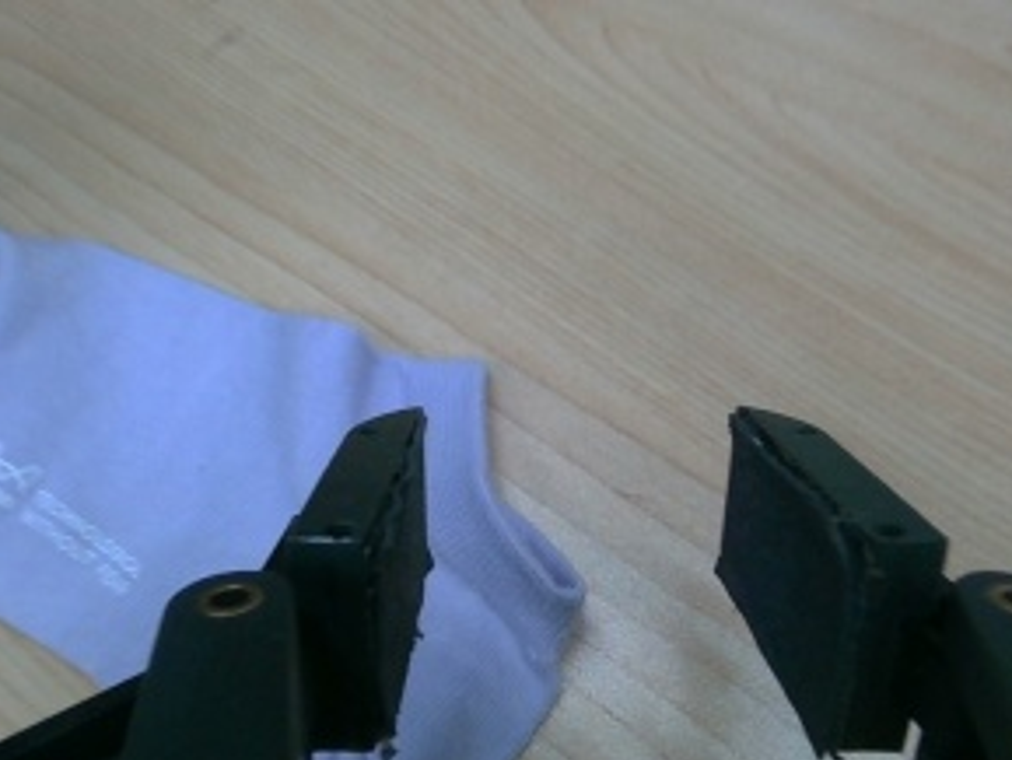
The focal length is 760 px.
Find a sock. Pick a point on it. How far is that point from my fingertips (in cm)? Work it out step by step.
Where the fingertips would meet: at (573, 464), depth ~ 11.2 cm
Sock: at (124, 474), depth ~ 15.7 cm
Forward = object depth - fingertip depth = 15.7 - 11.2 = 4.5 cm
Right of the fingertips ~ -8.9 cm
Down from the fingertips ~ 0.5 cm
Straight-line distance = sqrt(forward**2 + right**2 + down**2) = sqrt(4.5**2 + (-8.9)**2 + 0.5**2) = 10.0 cm
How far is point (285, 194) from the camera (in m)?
0.194
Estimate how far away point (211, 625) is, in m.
0.064
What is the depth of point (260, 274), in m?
0.183
